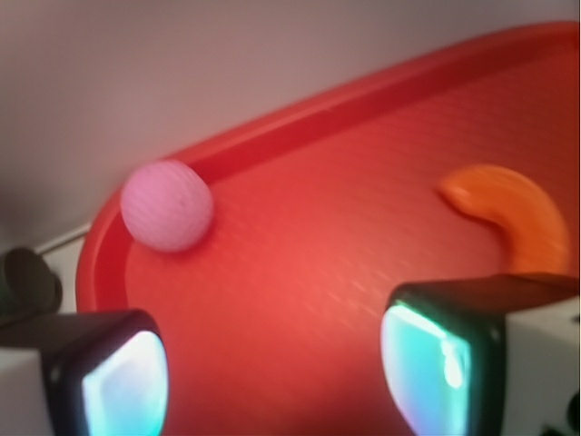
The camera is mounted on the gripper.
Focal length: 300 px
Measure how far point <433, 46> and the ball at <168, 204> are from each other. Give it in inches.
About 6.5 inches.
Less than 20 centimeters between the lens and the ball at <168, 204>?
Yes.
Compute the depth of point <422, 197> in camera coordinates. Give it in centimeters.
About 14.2 centimeters.
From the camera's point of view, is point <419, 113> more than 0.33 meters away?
No.
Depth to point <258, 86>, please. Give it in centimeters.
About 15.1 centimeters.
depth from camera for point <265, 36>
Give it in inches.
About 5.2 inches.
